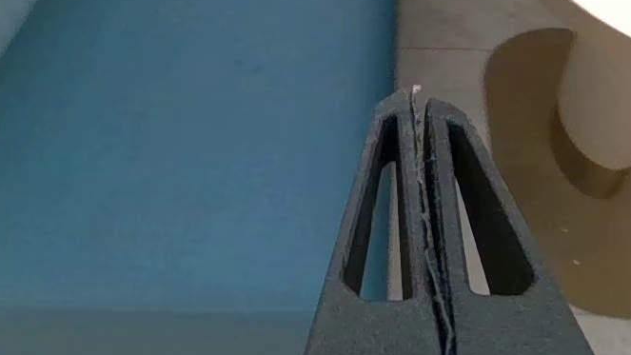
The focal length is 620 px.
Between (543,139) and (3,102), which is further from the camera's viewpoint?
(543,139)

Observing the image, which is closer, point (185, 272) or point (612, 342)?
point (185, 272)

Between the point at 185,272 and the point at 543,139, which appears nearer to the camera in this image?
the point at 185,272

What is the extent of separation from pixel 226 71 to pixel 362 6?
20.8 cm

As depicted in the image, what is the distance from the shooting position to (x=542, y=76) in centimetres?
125.6

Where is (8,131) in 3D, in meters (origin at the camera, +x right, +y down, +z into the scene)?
(-0.361, -0.055, 0.749)

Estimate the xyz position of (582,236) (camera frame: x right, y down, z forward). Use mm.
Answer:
(450, 99, 1017)

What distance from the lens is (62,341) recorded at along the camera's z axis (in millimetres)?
681

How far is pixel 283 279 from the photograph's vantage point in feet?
1.97

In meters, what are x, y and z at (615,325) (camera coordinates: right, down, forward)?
(0.472, 0.232, 0.955)

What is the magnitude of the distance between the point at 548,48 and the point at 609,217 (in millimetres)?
444

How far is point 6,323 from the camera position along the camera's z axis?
25.78 inches

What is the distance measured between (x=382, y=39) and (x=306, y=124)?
0.17 m

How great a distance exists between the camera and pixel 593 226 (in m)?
1.03

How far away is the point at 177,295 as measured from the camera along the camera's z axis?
59.9 centimetres

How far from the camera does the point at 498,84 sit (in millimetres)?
1253

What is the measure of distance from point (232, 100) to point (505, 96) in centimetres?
69.5

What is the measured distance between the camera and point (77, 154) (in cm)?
71.4

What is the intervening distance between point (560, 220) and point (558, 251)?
0.06 meters

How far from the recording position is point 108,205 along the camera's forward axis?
667 millimetres

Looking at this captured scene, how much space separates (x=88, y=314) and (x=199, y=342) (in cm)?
11.1
